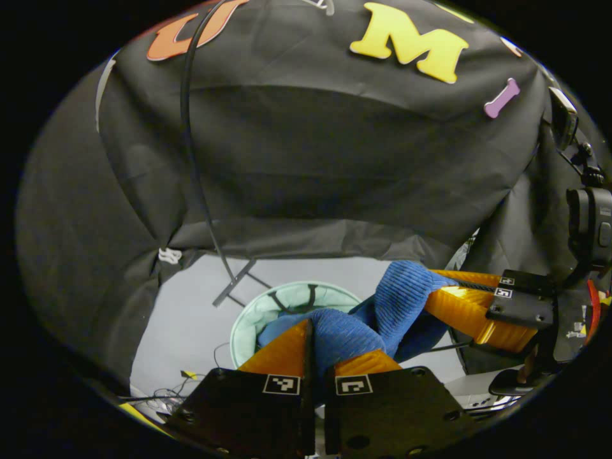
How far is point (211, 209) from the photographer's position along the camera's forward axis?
0.723 meters

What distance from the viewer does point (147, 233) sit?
69.9cm

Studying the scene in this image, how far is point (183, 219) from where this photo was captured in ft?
2.629

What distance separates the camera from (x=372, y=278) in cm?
93.5

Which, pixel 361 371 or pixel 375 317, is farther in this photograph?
pixel 375 317

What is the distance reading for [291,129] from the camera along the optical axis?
0.491 m

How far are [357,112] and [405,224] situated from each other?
23.26 inches

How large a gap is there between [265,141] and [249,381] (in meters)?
0.585

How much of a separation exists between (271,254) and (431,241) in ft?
2.686

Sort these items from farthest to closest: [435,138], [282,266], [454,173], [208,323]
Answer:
[282,266] → [208,323] → [454,173] → [435,138]

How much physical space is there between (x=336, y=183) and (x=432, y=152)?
0.358m

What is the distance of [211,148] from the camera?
20.32 inches

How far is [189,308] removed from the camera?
734 mm

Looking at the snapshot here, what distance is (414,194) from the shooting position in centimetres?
69.1

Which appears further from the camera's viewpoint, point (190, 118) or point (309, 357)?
point (190, 118)

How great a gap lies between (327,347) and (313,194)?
25.13 inches

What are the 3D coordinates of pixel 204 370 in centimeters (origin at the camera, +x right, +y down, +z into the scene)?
(-42.9, 63.3, 55.5)

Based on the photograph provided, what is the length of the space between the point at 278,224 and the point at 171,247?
1.896 ft

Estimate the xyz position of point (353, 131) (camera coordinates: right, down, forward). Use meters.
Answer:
(0.127, -0.315, 0.500)

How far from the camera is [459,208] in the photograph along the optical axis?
2.382ft

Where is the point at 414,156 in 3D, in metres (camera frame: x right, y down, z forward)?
(0.346, -0.274, 0.558)

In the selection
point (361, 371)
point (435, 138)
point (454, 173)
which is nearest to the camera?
point (361, 371)

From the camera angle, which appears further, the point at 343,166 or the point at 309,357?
the point at 343,166
